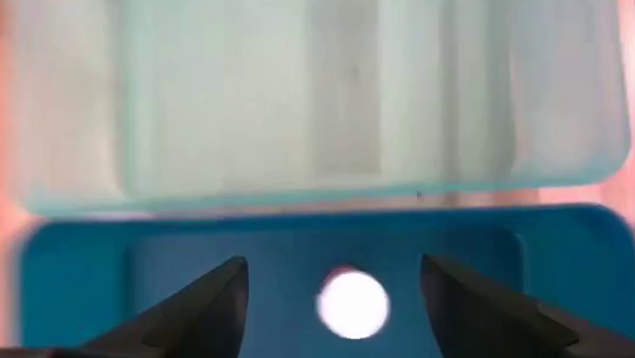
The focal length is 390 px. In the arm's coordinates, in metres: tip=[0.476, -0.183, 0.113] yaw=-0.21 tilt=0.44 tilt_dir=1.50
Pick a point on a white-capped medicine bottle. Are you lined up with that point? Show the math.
White-capped medicine bottle: at (355, 304)
Spot straight below the gripper: (328, 255)
Gap right in the image ≈ 0.010 m
Gap up in the image ≈ -0.017 m
Image right, in the arm's axes = (cos(yaw), sin(yaw)) = (cos(-0.21), sin(-0.21)) = (0.978, -0.208)
Image up, in the arm's axes = (-sin(yaw), cos(yaw)) = (0.208, 0.978)
Move = gap right × image right + gap up × image up = 0.010 × (0.978, -0.208) + (-0.017) × (0.208, 0.978) = (0.006, -0.019) m
Target = tip + move = (0.476, -0.183) + (0.006, -0.019) = (0.482, -0.202) m
Length of the move = √(0.006² + (-0.019)²) = 0.01992 m
Lined up (within 0.02 m)? 0.01992 < 0.02, so yes
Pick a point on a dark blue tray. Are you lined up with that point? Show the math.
Dark blue tray: at (79, 283)
Spot straight below the gripper: (328, 255)
Gap right in the image ≈ -0.123 m
Gap up in the image ≈ -0.012 m
Image right, in the arm's axes = (cos(yaw), sin(yaw)) = (cos(-0.21), sin(-0.21)) = (0.978, -0.208)
Image up, in the arm's axes = (-sin(yaw), cos(yaw)) = (0.208, 0.978)
Move = gap right × image right + gap up × image up = -0.123 × (0.978, -0.208) + (-0.012) × (0.208, 0.978) = (-0.123, 0.014) m
Target = tip + move = (0.476, -0.183) + (-0.123, 0.014) = (0.353, -0.169) m
Length of the move = √((-0.123)² + 0.014²) = 0.124 m
Lined up (within 0.02 m)? 0.124 ≥ 0.02, so no
